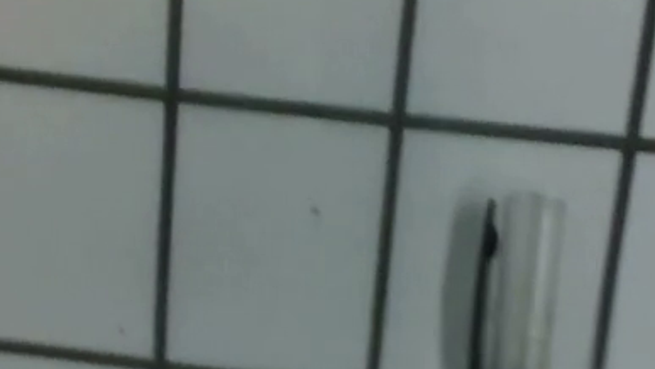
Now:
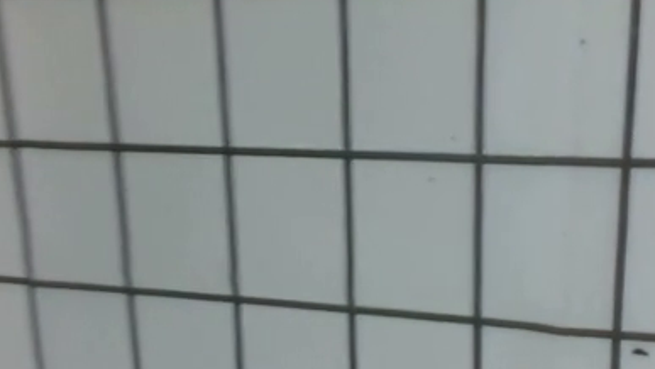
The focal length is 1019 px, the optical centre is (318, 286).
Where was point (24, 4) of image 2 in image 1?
out of view
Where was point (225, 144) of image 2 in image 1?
out of view
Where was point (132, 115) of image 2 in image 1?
out of view
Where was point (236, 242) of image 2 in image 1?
out of view
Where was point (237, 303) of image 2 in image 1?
out of view
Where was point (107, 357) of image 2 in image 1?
out of view
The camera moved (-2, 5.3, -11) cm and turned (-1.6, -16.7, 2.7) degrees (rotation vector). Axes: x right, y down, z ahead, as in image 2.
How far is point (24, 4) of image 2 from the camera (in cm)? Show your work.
Match in image 1: out of view, so can't triangulate
Estimated depth ~ 40.1 cm
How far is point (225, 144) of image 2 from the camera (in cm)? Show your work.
Match in image 1: out of view, so can't triangulate
Estimated depth ~ 37.9 cm
